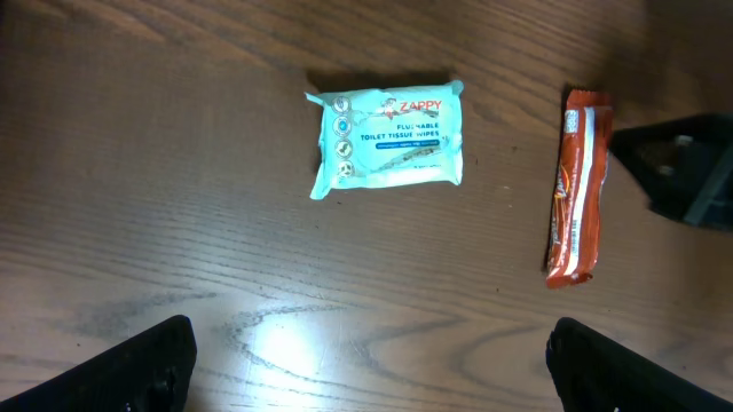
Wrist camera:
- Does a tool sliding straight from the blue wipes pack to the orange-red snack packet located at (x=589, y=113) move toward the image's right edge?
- Yes.
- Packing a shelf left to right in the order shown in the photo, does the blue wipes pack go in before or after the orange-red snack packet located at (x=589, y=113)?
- Before.
